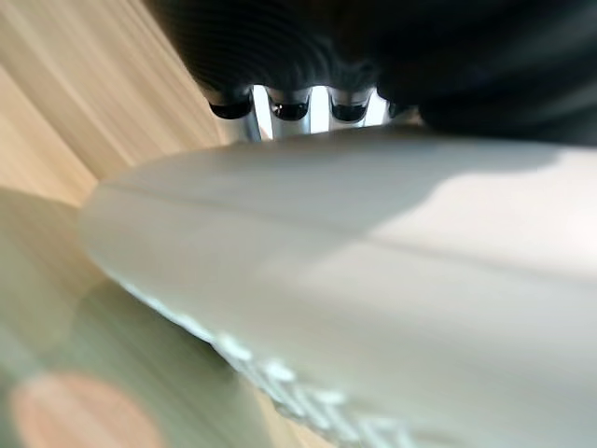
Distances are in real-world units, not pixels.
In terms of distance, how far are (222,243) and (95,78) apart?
8.3 cm

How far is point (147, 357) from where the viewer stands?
9.1 cm

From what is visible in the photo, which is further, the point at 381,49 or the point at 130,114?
the point at 130,114

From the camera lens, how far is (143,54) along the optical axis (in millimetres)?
111

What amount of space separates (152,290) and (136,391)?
3.6 centimetres

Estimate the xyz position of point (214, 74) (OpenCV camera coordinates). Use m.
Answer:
(-0.021, -0.037, 0.065)

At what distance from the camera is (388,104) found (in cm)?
7.2

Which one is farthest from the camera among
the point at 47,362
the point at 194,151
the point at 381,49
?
the point at 194,151

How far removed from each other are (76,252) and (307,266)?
0.237 ft

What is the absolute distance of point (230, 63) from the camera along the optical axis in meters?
0.061

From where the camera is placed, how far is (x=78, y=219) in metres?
0.087

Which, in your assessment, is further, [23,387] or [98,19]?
[98,19]

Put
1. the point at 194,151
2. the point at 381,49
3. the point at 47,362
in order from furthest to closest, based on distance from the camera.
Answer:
the point at 194,151 → the point at 47,362 → the point at 381,49

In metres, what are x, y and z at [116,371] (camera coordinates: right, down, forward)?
(-0.057, 0.041, 0.084)

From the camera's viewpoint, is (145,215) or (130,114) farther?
(130,114)

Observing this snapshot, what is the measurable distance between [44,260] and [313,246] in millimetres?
76

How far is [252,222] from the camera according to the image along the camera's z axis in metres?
0.070

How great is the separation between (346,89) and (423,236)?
42mm

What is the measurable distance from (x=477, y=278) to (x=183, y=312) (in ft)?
0.222

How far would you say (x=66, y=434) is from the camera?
0.073 m

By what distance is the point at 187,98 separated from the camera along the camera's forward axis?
122 mm

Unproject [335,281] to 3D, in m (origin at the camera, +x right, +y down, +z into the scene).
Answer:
(0.006, 0.010, 0.056)

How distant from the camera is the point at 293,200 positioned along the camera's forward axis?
0.228ft
